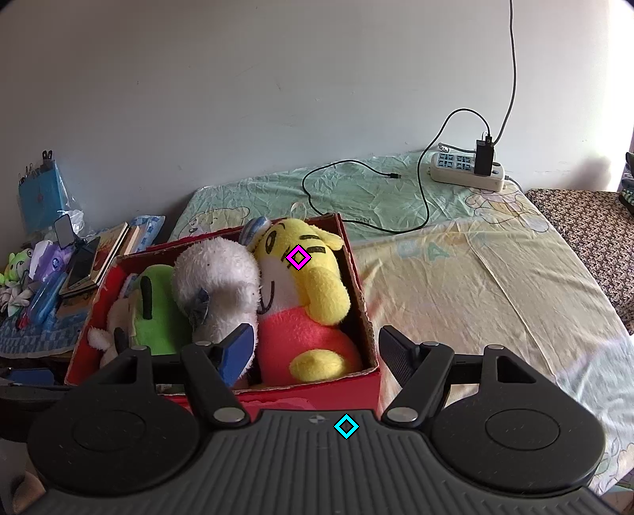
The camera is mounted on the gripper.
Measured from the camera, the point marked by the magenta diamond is 22.6cm away.
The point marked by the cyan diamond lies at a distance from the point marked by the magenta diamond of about 17.8cm.
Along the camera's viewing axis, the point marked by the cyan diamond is 5.3cm out.
